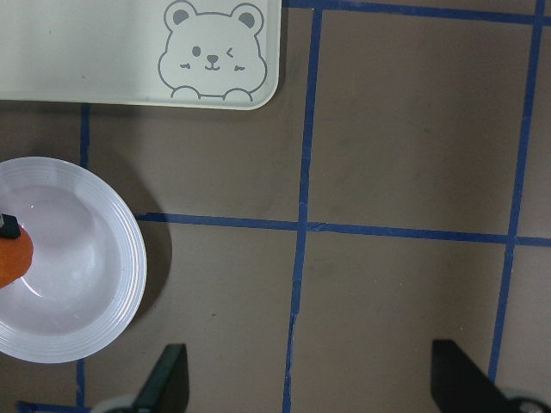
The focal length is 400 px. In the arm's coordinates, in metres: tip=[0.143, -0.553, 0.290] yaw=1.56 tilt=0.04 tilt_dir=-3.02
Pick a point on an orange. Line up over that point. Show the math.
Orange: pixel (15, 251)
Where the gripper would land: (290, 245)
Error right in the image ≈ -0.255 m
Error up in the image ≈ 0.011 m
Image right, in the arm's axes = (cos(yaw), sin(yaw)) = (cos(1.56), sin(1.56)) = (0.011, 1.000)
Image up, in the arm's axes = (-sin(yaw), cos(yaw)) = (-1.000, 0.011)
Move = error right · image right + error up · image up = -0.255 · (0.011, 1.000) + 0.011 · (-1.000, 0.011) = (-0.014, -0.255) m
Goal = tip + move = (0.143, -0.553) + (-0.014, -0.255) = (0.129, -0.808) m
Length of the move = √((-0.014)² + (-0.255)²) = 0.255 m
Already lined up (within 0.02 m)? 0.255 ≥ 0.02, so no
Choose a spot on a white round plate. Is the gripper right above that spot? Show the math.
White round plate: pixel (75, 300)
Where the gripper would land: (290, 245)
Error right in the image ≈ -0.243 m
Error up in the image ≈ -0.058 m
Image right, in the arm's axes = (cos(yaw), sin(yaw)) = (cos(1.56), sin(1.56)) = (0.011, 1.000)
Image up, in the arm's axes = (-sin(yaw), cos(yaw)) = (-1.000, 0.011)
Move = error right · image right + error up · image up = -0.243 · (0.011, 1.000) + (-0.058) · (-1.000, 0.011) = (0.055, -0.244) m
Goal = tip + move = (0.143, -0.553) + (0.055, -0.244) = (0.198, -0.797) m
Length of the move = √(0.055² + (-0.244)²) = 0.250 m
Lined up (within 0.02 m)? 0.250 ≥ 0.02, so no
